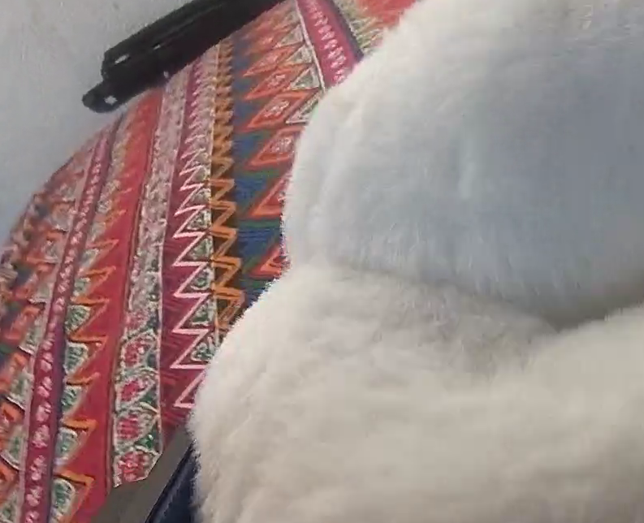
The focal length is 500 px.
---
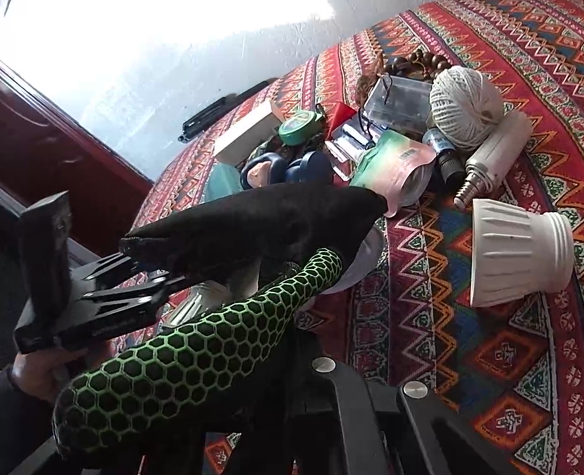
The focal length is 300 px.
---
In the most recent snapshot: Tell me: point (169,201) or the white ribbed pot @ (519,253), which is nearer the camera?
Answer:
The white ribbed pot @ (519,253)
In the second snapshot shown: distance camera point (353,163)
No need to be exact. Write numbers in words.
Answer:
Eleven inches
